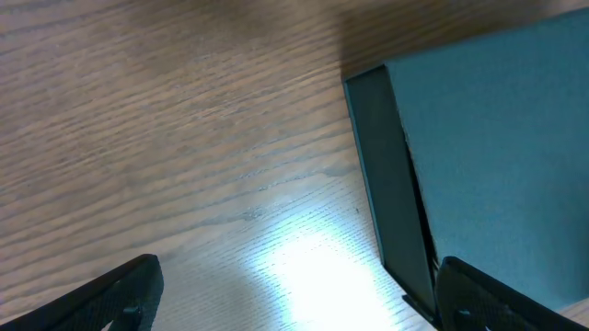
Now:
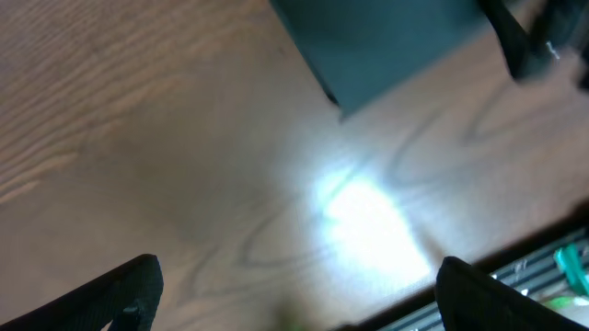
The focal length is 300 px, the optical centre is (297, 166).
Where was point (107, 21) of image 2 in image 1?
[157, 152]
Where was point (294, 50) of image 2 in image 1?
[370, 212]
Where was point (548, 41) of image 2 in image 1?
moved
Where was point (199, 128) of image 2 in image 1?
[244, 286]
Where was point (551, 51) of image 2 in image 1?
moved
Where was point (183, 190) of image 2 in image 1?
out of view
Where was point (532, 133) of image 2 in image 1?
[571, 309]
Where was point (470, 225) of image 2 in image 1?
out of view
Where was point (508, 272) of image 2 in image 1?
out of view
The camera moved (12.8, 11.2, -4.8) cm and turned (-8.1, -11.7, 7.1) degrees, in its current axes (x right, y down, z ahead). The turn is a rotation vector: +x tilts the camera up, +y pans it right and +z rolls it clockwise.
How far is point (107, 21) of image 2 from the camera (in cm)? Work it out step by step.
In image 1: (157, 152)
Lens distortion: small
Without the rotation = (157, 152) rotated by (8.1, 11.7, -7.1) degrees = (222, 124)
Disparity in x = 222 − 107 = 115 px
Pixels from centre = 222 − 297 = -75 px
Depth = (focal length × move right − pixels from centre × move ahead) ÷ disparity = (300 × 12.8 − (-75) × (-4.8)) ÷ 115 = (3840 − 360) ÷ 115 = 3480 ÷ 115 = 30.3 cm
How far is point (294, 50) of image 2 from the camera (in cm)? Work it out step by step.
In image 1: (370, 212)
Lens distortion: small
Without the rotation = (370, 212) rotated by (8.1, 11.7, -7.1) degrees = (441, 157)
Disparity in x = 441 − 294 = 147 px
Pixels from centre = 441 − 297 = 144 px
Depth = (focal length × move right − pixels from centre × move ahead) ÷ disparity = (300 × 12.8 − 144 × (-4.8)) ÷ 147 = (3840 − (-691.2)) ÷ 147 = 4531.2 ÷ 147 = 30.8 cm
